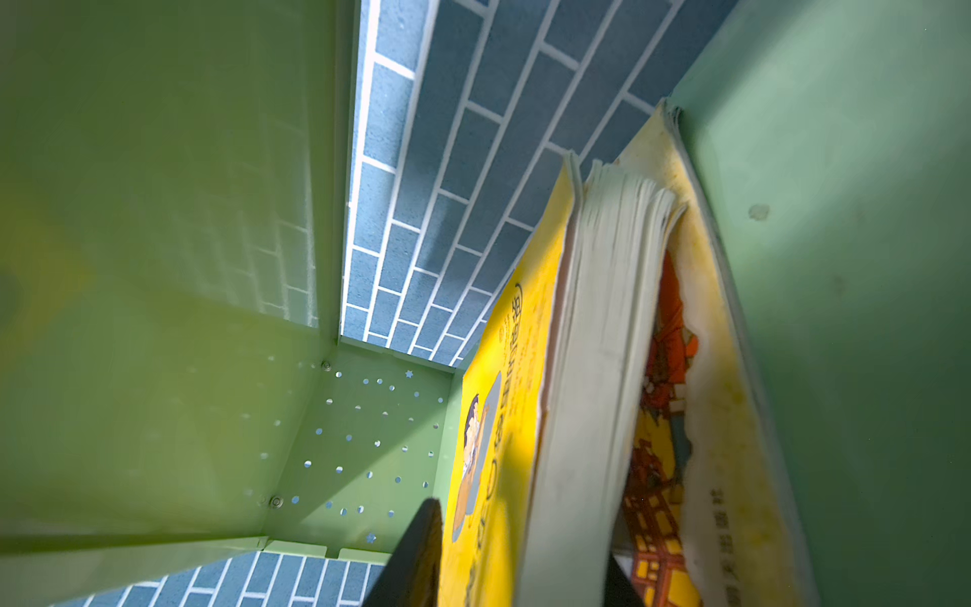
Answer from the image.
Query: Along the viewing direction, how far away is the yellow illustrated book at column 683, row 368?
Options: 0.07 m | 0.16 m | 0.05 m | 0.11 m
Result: 0.11 m
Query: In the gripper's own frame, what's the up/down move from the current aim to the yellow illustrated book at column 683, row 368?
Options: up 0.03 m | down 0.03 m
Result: up 0.03 m
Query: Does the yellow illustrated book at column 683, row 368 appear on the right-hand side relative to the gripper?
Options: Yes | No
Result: Yes
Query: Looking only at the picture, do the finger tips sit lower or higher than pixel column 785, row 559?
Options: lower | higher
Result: higher
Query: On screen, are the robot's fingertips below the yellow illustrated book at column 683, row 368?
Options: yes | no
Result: yes
